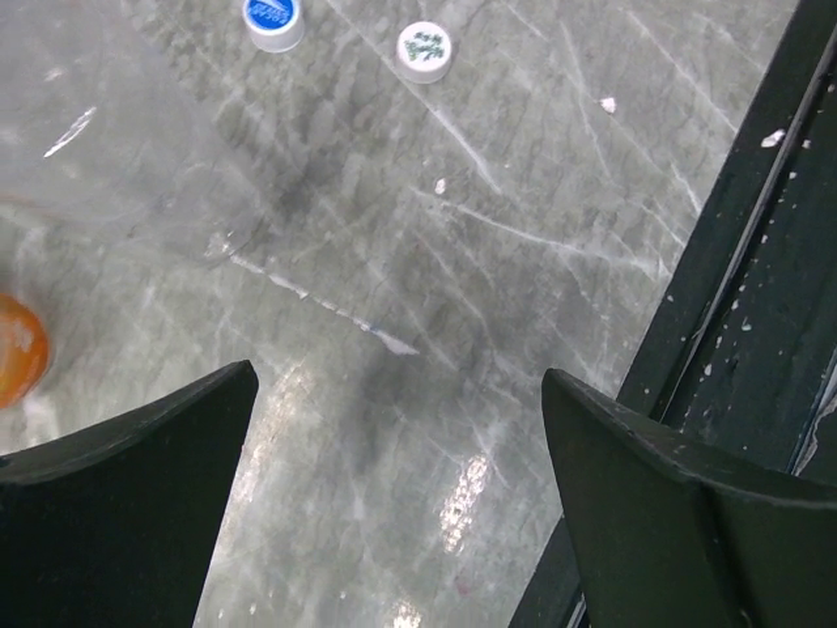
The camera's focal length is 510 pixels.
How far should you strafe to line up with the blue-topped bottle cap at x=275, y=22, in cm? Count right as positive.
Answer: -7
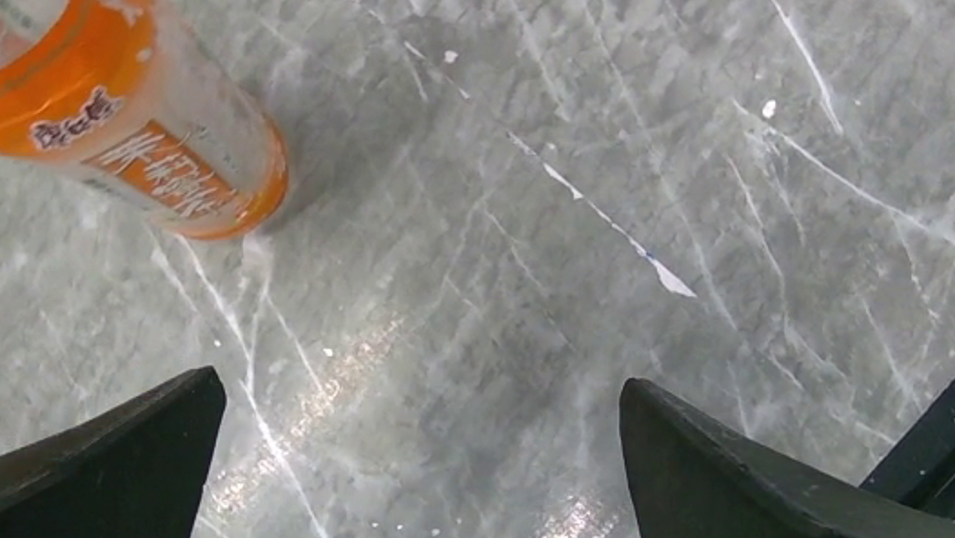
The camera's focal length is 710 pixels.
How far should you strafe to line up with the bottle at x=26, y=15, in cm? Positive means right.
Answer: -8
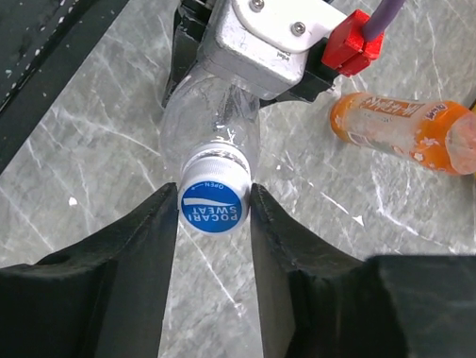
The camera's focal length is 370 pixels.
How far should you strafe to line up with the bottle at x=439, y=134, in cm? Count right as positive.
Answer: +19
